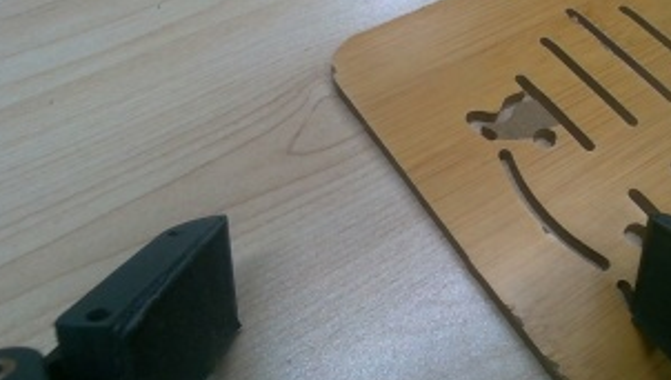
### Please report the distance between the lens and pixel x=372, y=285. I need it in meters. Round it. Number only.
0.10

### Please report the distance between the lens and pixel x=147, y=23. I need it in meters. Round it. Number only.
0.15

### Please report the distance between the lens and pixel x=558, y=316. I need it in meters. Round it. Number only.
0.09

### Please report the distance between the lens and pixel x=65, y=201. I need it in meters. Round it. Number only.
0.12

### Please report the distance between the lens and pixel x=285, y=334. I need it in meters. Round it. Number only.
0.10

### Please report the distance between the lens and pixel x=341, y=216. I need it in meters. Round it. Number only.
0.11

